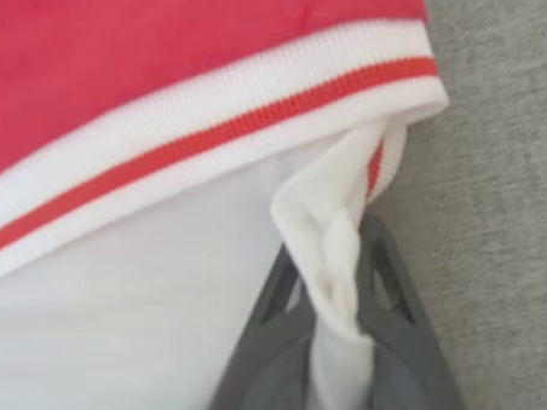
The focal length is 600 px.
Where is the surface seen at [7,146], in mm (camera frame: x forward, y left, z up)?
(123, 51, 11)

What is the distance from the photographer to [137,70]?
0.12m

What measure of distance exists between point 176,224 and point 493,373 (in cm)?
6.4

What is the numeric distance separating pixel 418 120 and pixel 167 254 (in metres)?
0.05

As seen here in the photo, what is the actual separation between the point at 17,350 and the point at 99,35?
0.207ft

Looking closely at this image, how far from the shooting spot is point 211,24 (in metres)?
0.11

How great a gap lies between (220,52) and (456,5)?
4.7 cm

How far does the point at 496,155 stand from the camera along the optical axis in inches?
4.26

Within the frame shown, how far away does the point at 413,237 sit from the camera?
0.11 metres

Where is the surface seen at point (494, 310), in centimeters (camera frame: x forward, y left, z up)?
(10.4, -4.1, -1.9)

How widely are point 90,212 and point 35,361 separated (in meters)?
0.03

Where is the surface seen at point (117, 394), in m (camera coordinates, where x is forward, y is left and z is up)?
(0.115, 0.029, -0.036)

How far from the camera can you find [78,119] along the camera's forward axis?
0.12 m

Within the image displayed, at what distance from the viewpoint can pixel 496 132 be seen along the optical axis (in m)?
0.11

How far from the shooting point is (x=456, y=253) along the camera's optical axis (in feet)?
0.35

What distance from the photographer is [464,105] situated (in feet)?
0.36

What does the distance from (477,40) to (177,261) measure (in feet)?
0.23

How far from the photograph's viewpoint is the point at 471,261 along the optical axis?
0.11 m
